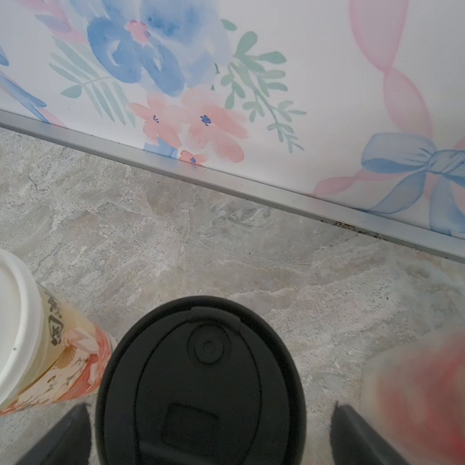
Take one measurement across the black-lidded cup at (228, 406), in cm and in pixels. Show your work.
True size: about 8.2 cm
Edges: (96, 406), (305, 406)
Size in pixels = 305 - 96 = 209 px
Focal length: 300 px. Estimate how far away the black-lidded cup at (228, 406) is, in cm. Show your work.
Distance from the camera = focal length * true size / size in pixels = 300 * 8.2 / 209 = 11.8 cm
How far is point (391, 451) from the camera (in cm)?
7.2
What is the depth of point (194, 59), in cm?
27.9
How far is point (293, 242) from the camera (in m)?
0.34
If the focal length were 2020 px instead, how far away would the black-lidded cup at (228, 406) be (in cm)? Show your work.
Distance from the camera = focal length * true size / size in pixels = 2020 * 8.2 / 209 = 79.3 cm
